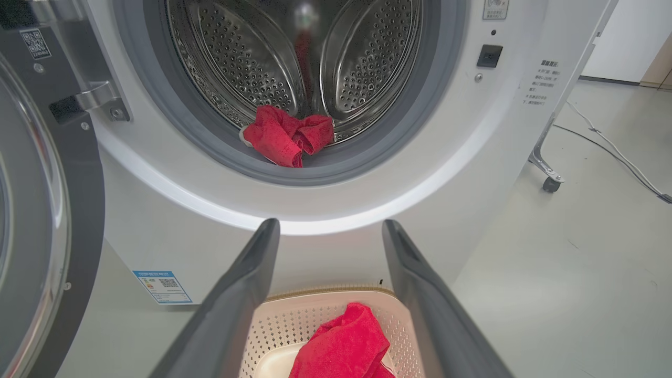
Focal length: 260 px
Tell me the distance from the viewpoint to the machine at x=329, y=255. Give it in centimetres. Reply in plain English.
The machine at x=329, y=255 sits 39.8 cm from the camera.

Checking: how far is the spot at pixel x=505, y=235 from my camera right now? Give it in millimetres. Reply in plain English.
Measured from the camera, the spot at pixel x=505, y=235 is 681 mm away.

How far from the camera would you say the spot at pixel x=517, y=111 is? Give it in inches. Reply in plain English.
Relative to the camera, the spot at pixel x=517, y=111 sits at a depth of 10.6 in.

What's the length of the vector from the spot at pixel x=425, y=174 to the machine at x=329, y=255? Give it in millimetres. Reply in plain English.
As the crow flies, the spot at pixel x=425, y=174 to the machine at x=329, y=255 is 188 mm.

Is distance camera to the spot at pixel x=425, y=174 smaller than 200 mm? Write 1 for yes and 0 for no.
0

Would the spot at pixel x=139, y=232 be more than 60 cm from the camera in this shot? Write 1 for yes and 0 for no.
0

